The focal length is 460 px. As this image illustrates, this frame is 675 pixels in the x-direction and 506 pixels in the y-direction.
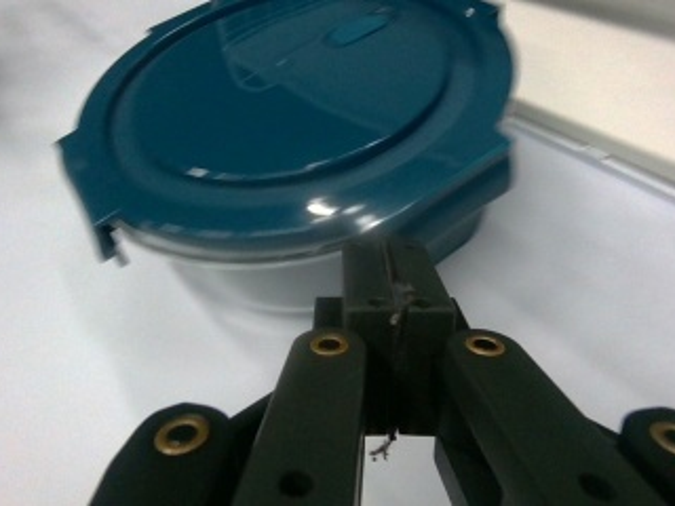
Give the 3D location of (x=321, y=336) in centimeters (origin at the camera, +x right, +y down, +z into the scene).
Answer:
(-0.2, 1.3, 7.2)

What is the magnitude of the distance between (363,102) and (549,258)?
0.315ft

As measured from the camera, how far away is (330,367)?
0.07 meters

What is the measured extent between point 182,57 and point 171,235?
0.10 metres

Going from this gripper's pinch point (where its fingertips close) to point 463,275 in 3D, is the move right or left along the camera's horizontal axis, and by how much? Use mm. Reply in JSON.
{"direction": "right", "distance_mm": 40}

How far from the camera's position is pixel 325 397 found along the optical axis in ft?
0.20

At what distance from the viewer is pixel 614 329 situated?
15.3 centimetres

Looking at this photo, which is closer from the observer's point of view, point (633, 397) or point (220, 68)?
point (633, 397)

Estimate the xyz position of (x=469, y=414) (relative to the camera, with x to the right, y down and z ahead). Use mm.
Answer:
(18, 22, 62)

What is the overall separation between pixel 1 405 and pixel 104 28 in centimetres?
30.9

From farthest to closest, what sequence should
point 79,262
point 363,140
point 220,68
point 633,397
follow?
point 79,262
point 220,68
point 633,397
point 363,140

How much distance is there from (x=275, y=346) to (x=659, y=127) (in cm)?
17.7

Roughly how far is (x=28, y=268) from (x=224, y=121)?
0.14 meters

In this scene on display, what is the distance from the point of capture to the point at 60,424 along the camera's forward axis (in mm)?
161

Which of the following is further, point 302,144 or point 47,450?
point 47,450

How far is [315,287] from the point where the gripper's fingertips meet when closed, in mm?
43

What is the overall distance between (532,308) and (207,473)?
13.9cm

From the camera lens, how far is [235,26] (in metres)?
0.18

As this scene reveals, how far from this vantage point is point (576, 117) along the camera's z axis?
7.82 inches

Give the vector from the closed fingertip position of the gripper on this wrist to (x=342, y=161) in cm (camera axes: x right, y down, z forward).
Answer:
(-0.7, -2.9, 0.0)

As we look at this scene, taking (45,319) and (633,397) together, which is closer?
(633,397)

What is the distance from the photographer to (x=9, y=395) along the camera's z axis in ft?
0.56

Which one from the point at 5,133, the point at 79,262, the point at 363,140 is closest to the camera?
the point at 363,140

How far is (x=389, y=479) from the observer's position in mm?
135

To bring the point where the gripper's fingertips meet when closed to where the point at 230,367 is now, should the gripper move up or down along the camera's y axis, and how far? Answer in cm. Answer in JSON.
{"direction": "down", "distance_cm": 3.5}

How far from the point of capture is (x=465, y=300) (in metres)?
0.17

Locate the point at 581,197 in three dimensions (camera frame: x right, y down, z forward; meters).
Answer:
(0.101, -0.023, 0.189)
